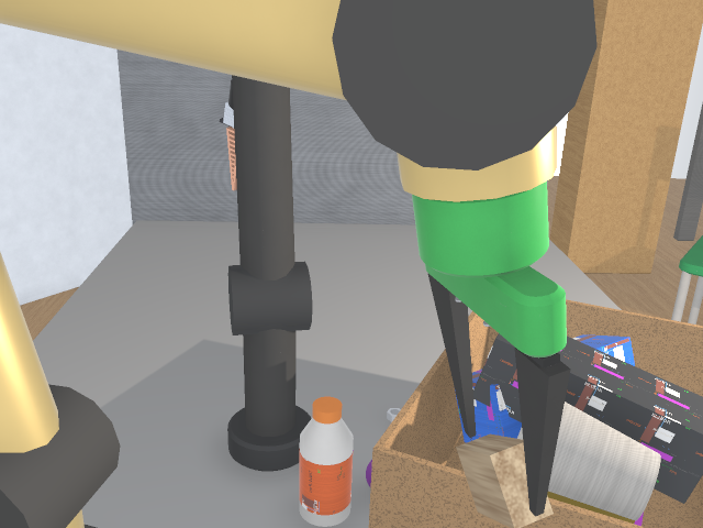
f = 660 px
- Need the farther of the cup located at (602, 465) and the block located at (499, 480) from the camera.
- The cup
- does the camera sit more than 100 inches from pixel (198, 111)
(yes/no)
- No
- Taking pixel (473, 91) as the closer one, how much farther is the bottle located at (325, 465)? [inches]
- ~15.3 inches
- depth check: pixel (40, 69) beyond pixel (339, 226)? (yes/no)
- Yes
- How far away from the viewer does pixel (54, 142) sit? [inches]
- ~103.2 inches
